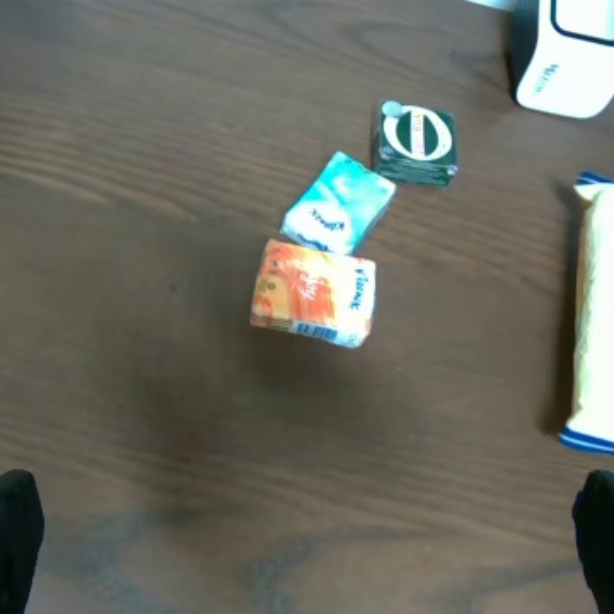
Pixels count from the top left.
Q: How far from the light-blue packet at (340, 207) is the small barcode at (324, 333), in inches? Round it. Just the number.
A: 4
Q: I need the width of the light-blue packet at (340, 207). Use inches. Round it. Just the number.
A: 2
Q: What's the depth to the light-blue packet at (340, 207), in inches? Round it. Just the number.
A: 15
